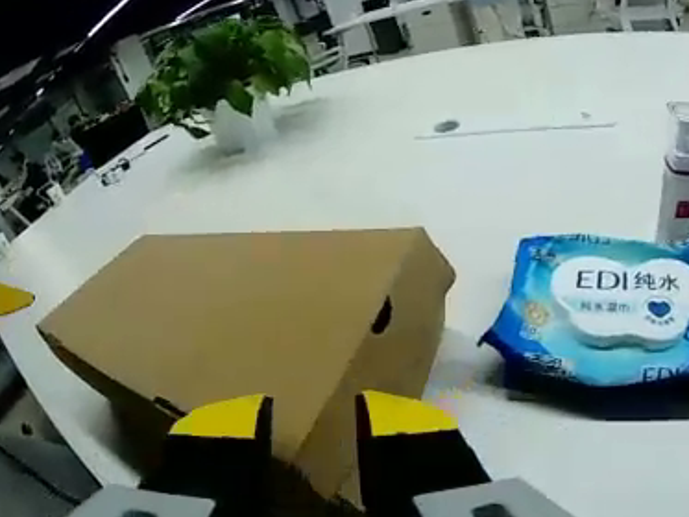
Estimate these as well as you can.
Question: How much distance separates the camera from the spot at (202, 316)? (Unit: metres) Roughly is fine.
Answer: 0.21 m

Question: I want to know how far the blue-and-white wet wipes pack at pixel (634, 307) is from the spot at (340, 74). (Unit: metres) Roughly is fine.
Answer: 1.11 m

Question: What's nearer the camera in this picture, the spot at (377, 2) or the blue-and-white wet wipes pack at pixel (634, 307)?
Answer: The blue-and-white wet wipes pack at pixel (634, 307)

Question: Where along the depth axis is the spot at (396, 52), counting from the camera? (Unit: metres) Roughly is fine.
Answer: 4.03 m

